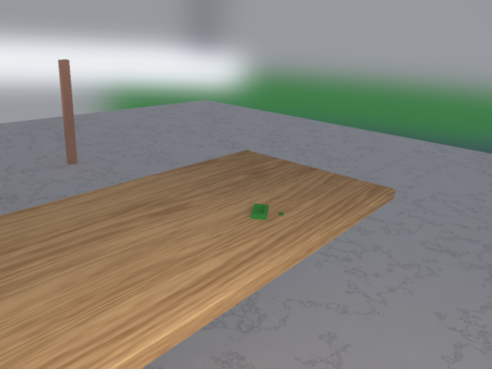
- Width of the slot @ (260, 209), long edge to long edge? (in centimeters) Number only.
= 1.7
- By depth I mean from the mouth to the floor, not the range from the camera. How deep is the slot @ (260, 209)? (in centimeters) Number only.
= 0.8
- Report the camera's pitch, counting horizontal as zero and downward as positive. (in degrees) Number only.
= 19
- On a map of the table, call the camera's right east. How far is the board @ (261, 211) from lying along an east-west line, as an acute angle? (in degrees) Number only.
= 82
